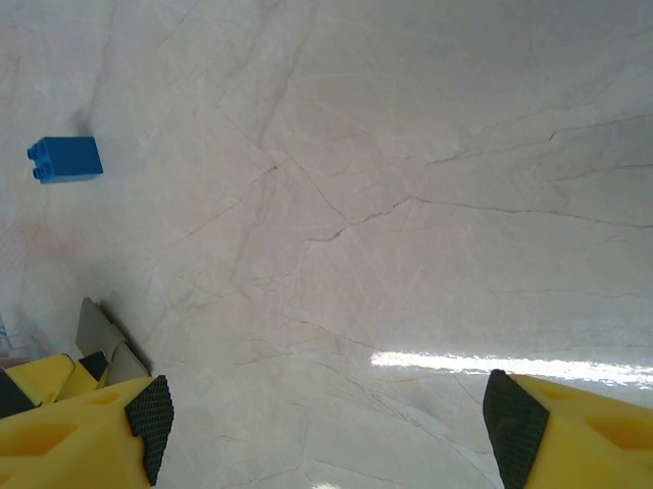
### Estimate depth: the blue block near (x=66, y=160). Use m.
About 0.322 meters.

### In this picture, how far from the camera is the point at (x=63, y=376), in m?
About 0.304 meters.

### Please determine whether the point at (x=338, y=463) is closer to the camera than the point at (x=105, y=112). Reply YES or NO.
YES.

### Say the depth of the point at (x=255, y=167). Use m.
About 0.237 meters.

